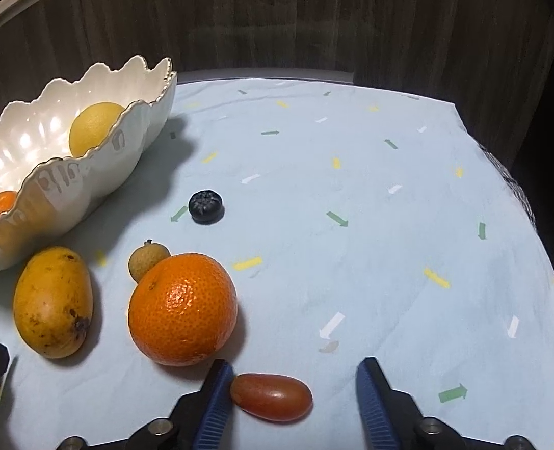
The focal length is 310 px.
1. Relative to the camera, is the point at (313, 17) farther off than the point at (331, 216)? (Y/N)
Y
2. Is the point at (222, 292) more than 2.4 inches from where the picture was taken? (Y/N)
Y
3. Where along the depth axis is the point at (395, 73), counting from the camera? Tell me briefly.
Roughly 21.9 inches.
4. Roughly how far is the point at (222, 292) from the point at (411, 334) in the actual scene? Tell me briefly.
3.3 inches or so.
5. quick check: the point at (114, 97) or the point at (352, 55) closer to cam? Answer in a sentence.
It's the point at (114, 97).
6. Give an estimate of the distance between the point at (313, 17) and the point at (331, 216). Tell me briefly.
~20.3 inches
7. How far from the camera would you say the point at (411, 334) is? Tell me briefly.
Maybe 4.9 inches.
